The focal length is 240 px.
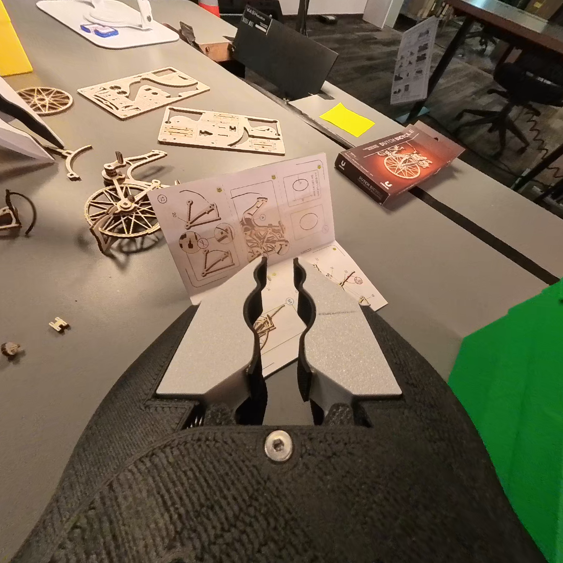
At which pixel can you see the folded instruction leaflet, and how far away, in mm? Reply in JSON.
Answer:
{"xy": [243, 224], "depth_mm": 209}

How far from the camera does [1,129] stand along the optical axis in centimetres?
21.4

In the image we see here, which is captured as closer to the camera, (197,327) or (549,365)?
(197,327)

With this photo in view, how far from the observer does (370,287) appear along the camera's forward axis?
24.0 centimetres

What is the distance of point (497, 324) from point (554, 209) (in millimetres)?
2399

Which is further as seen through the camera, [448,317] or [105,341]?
[448,317]

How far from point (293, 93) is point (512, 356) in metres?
0.553

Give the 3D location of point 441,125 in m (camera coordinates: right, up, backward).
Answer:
(1.469, 1.442, -2.198)

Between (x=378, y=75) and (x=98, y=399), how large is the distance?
362.3cm

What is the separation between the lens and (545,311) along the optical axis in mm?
149

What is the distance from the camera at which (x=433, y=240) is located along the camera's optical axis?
0.295m

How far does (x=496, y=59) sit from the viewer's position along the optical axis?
153.96 inches

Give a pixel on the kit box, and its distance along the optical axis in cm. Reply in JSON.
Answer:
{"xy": [399, 166], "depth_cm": 33.5}

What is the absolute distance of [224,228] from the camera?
20.3 cm

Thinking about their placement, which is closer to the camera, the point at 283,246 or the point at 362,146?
the point at 283,246

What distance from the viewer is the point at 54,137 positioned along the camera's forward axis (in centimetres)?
25.4

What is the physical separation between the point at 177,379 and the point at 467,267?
1.081 ft

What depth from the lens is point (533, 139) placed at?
7.718 feet

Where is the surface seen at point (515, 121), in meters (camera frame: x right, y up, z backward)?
(2.204, 1.512, -2.246)
